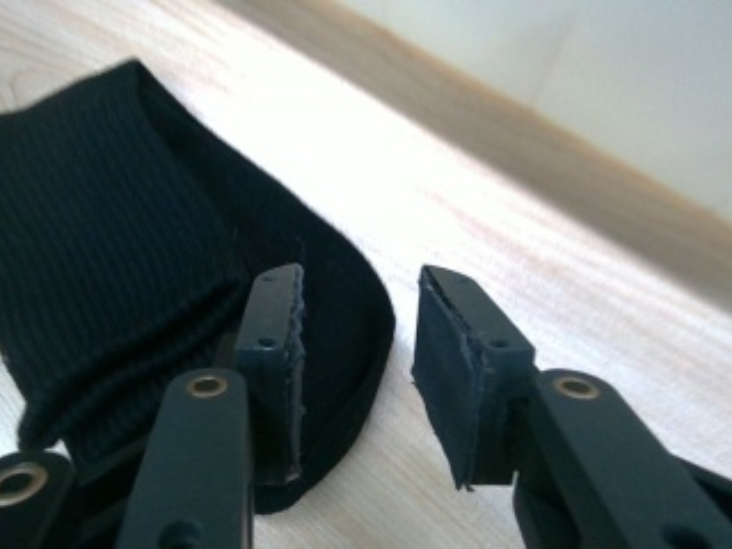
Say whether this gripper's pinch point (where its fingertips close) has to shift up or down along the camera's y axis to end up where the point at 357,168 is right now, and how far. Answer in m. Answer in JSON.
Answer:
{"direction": "up", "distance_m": 0.041}

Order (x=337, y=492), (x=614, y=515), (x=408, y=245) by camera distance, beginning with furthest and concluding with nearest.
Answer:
1. (x=408, y=245)
2. (x=337, y=492)
3. (x=614, y=515)

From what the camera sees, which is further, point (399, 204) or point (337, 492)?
point (399, 204)

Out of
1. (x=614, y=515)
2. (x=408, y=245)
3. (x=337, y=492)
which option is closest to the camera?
(x=614, y=515)

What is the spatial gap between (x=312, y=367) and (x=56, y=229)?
93mm

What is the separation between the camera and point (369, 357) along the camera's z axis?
139 millimetres

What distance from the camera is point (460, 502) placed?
13.5cm

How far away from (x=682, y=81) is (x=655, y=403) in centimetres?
8.2

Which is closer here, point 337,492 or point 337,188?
point 337,492

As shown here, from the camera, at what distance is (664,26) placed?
0.359 ft

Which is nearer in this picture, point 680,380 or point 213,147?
point 680,380

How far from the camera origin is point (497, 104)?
0.554ft

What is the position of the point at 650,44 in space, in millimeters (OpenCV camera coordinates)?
(62, -51, 115)

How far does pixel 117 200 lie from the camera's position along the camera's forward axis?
0.499 ft

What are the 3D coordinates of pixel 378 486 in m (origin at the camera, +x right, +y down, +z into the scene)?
(0.003, 0.058, 0.137)

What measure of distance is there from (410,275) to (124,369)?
85 mm

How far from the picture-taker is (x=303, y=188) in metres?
0.163

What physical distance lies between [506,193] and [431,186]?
0.91 inches

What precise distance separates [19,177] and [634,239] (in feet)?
0.639

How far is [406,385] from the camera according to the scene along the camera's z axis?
14.4 centimetres

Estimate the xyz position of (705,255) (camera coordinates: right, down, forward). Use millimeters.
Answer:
(97, -6, 152)

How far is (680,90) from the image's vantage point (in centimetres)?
12.1

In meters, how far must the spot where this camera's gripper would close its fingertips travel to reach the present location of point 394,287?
0.041

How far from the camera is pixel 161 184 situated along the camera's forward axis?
0.503 feet

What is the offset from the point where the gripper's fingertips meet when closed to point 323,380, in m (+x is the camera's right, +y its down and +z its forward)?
(-0.009, 0.022, 0.021)

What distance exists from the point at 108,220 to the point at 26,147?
0.140 ft

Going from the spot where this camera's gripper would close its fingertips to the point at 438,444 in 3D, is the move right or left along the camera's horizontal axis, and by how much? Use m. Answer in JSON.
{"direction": "right", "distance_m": 0.022}
